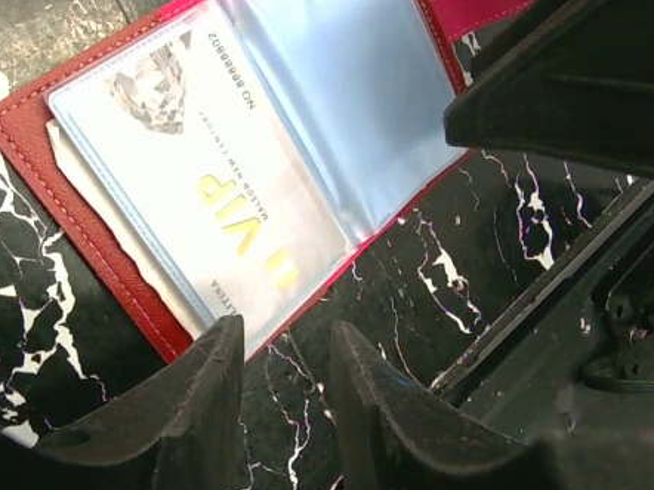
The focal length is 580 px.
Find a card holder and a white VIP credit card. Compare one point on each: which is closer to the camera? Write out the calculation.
Card holder: at (308, 62), depth ≈ 18.9 cm
White VIP credit card: at (173, 122), depth ≈ 16.5 cm
Compare the depths: 16.5 < 18.9
Closer to the camera: white VIP credit card
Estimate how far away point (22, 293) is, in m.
0.16
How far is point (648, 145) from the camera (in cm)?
15.7
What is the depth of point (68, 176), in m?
0.16
